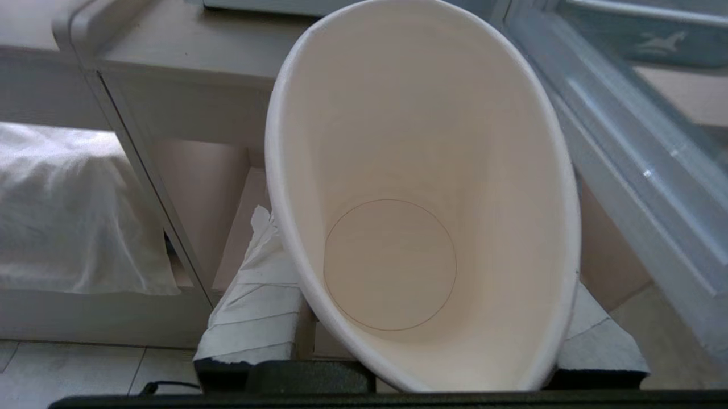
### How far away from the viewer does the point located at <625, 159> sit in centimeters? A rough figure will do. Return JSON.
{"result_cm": 24}

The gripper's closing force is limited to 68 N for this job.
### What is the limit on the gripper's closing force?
The closing force is limited to 68 N.

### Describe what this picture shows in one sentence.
A large, empty cream-coloured container is seen from above, held between gripper fingers wrapped in white material, with pale furniture and a tiled floor behind it.

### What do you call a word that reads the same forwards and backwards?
It is called a palindrome.

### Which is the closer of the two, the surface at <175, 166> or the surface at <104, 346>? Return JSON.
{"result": "surface at <175, 166>"}

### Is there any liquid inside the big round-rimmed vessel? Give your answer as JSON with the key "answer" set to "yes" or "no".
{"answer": "no"}

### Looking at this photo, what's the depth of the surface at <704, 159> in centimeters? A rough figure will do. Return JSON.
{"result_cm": 22}

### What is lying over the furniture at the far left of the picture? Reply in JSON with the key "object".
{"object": "white cloth"}

